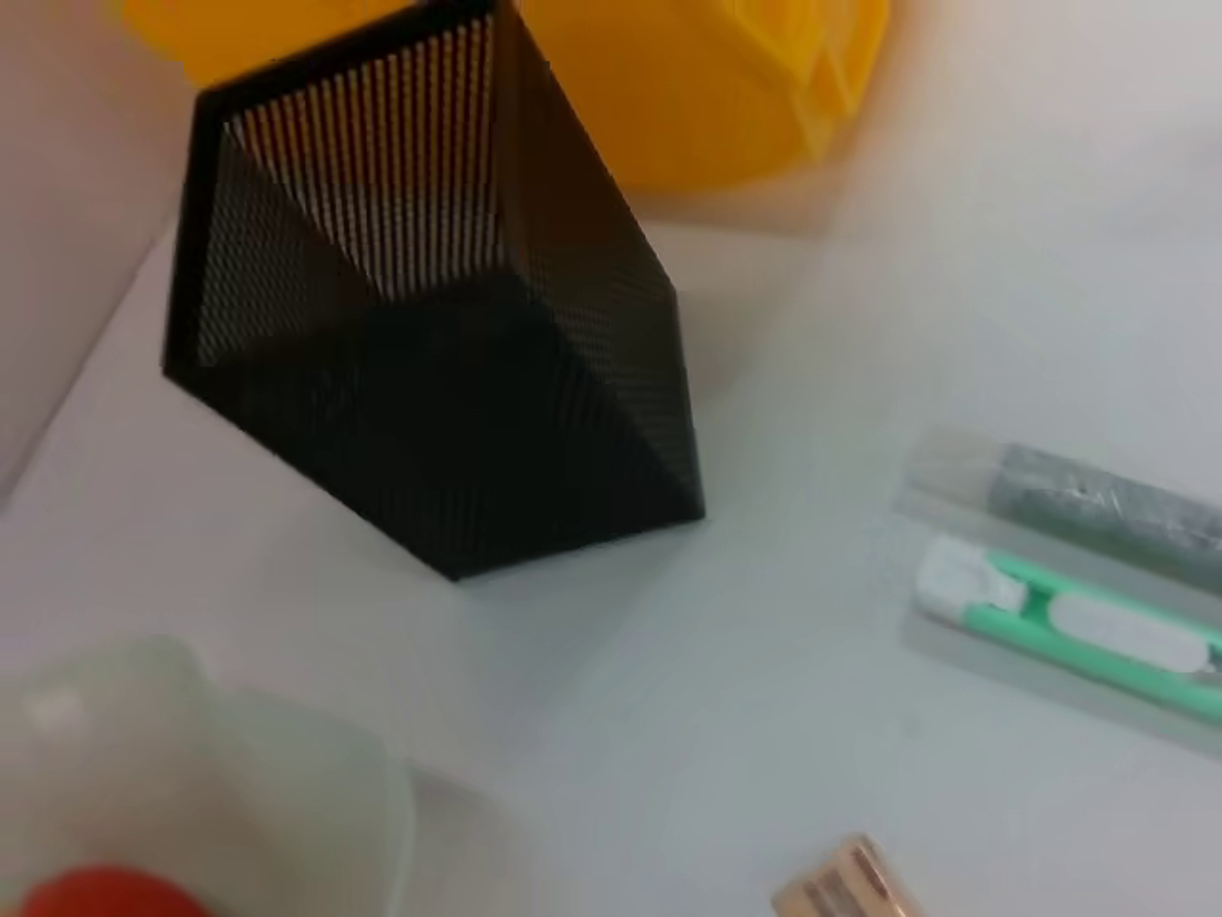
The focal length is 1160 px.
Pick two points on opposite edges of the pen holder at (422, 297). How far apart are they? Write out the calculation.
True size ≈ 12.7 cm
Edge pixels: (347, 37), (479, 571)
Size in pixels = √((479 − 347)² + (571 − 37)²) = 550 px
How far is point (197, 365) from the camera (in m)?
0.210
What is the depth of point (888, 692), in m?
0.245
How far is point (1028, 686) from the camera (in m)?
0.235
